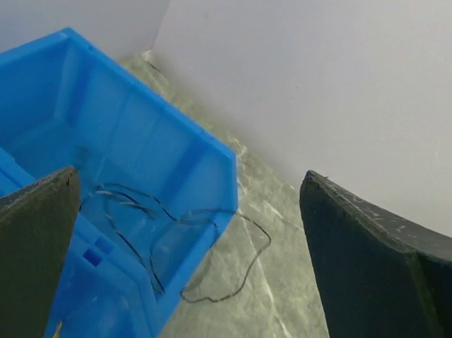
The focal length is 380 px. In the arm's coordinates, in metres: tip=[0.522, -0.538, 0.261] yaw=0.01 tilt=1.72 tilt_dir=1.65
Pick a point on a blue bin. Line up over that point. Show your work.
Blue bin: at (46, 106)
Going straight down, the gripper lands at: (115, 299)
Error right in the image ≈ -0.100 m
Error up in the image ≈ 0.208 m
Image right, in the arm's axes = (cos(yaw), sin(yaw)) = (cos(0.01), sin(0.01)) = (1.000, 0.010)
Image up, in the arm's axes = (-sin(yaw), cos(yaw)) = (-0.010, 1.000)
Move = error right × image right + error up × image up = -0.100 × (1.000, 0.010) + 0.208 × (-0.010, 1.000) = (-0.102, 0.207) m
Goal = tip + move = (0.522, -0.538) + (-0.102, 0.207) = (0.420, -0.331) m
Length of the move = √((-0.102)² + 0.207²) = 0.231 m
Already lined up (within 0.02 m)? 0.231 ≥ 0.02, so no
